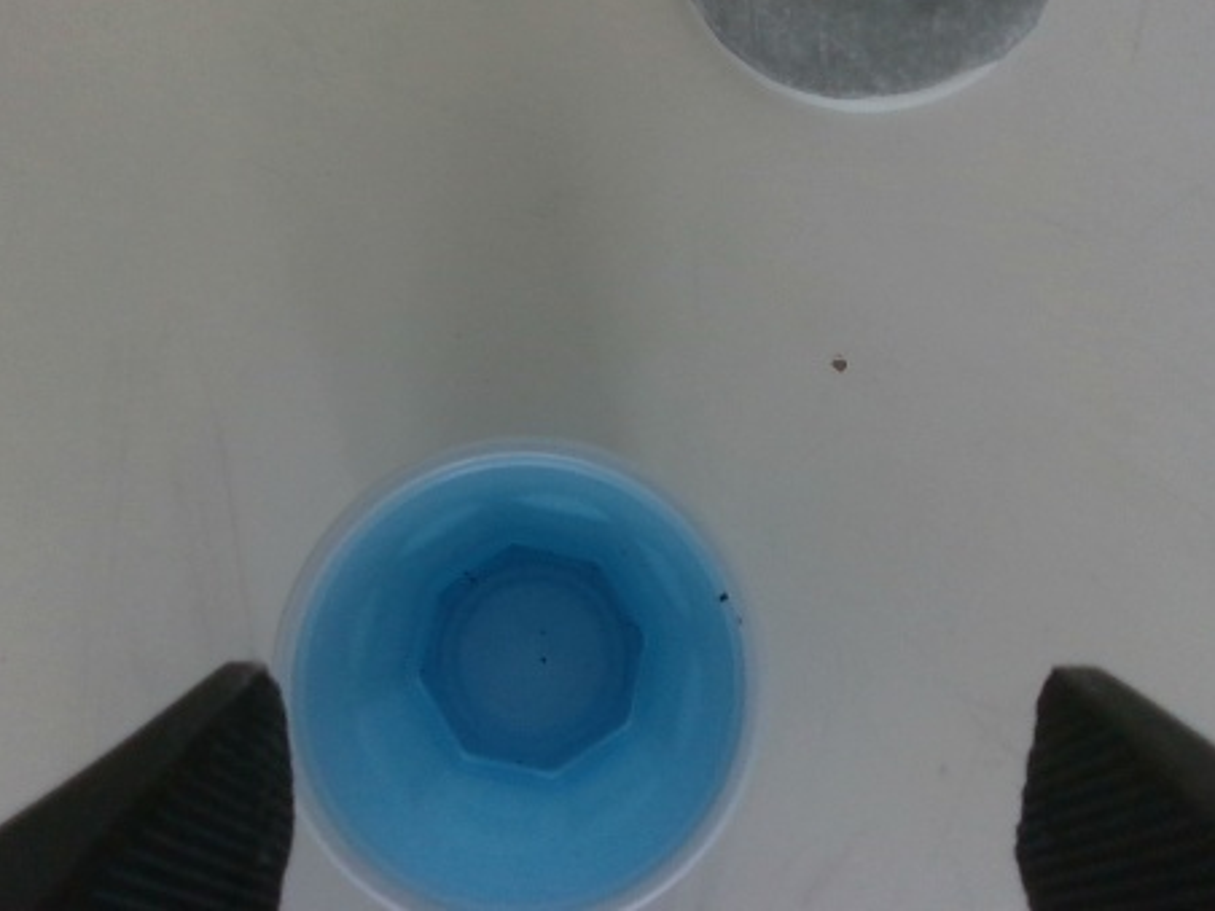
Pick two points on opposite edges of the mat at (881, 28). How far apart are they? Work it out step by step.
True span ≈ 7.3 cm
Edge pixels: (708, 28), (1033, 28)
Span in pixels = 1033 - 708 = 325 px
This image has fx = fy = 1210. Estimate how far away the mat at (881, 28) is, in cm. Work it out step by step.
Depth = focal length · true span / span in pixels = 1210 · 7.3 / 325 = 27.2 cm
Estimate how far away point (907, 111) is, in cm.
26.7
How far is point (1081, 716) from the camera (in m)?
0.105
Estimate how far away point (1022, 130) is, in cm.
26.7
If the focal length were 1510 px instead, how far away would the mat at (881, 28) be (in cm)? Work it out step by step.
Depth = focal length · true span / span in pixels = 1510 · 7.3 / 325 = 33.9 cm
